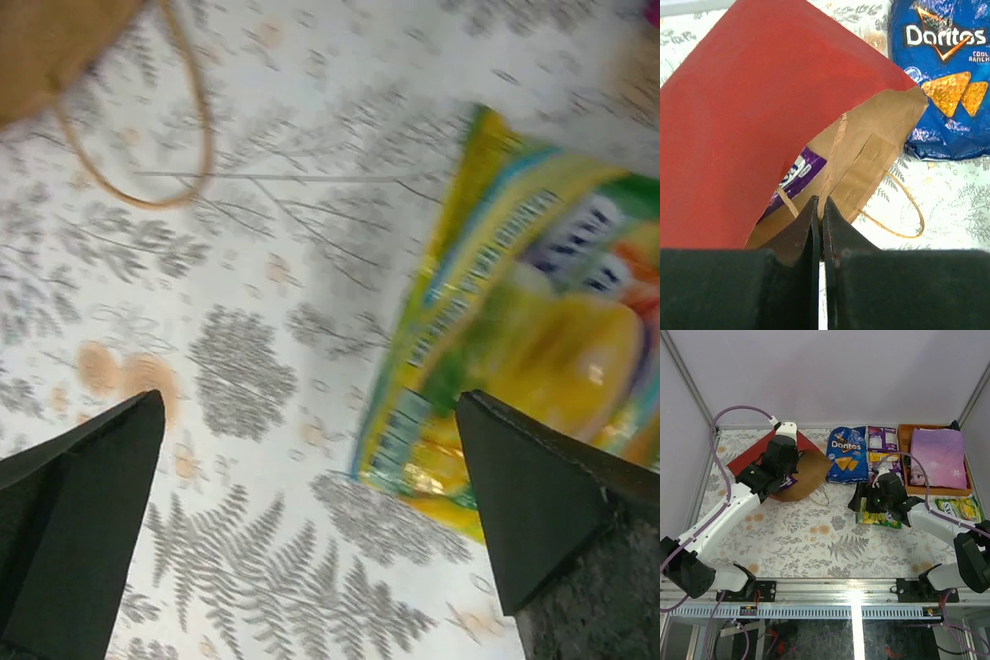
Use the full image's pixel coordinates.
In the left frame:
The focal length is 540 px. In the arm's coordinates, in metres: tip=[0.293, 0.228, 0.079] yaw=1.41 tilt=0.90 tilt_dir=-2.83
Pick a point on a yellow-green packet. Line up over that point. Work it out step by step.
Yellow-green packet: pixel (556, 317)
Where the gripper would land: (378, 377)
Error right in the image ≈ 0.058 m
Error up in the image ≈ 0.024 m
Image right, in the arm's axes = (cos(yaw), sin(yaw)) = (cos(1.41), sin(1.41)) = (0.160, 0.987)
Image up, in the arm's axes = (-sin(yaw), cos(yaw)) = (-0.987, 0.160)
Move = error right * image right + error up * image up = 0.058 * (0.160, 0.987) + 0.024 * (-0.987, 0.160) = (-0.014, 0.061) m
Target = tip + move = (0.293, 0.228) + (-0.014, 0.061) = (0.279, 0.289) m
Length of the move = sqrt((-0.014)^2 + 0.061^2) = 0.063 m
Lined up before the move (within 0.02 m)? 0.063 >= 0.02, so no
